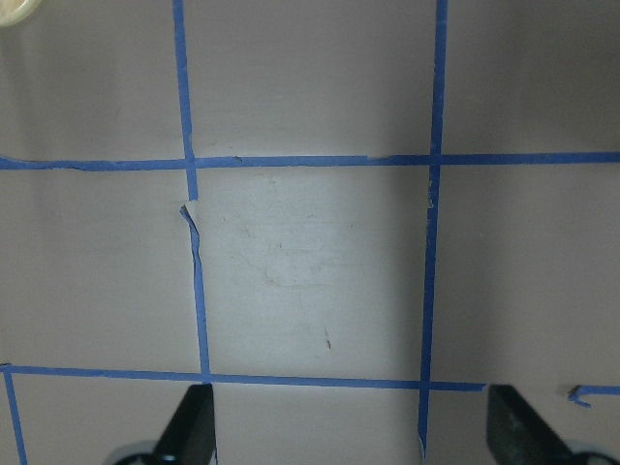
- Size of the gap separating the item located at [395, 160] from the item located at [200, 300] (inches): 2
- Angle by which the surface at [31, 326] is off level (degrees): 0
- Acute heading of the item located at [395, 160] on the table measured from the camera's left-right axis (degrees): 1
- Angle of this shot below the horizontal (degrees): 76
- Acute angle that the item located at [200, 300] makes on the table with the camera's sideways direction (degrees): 86
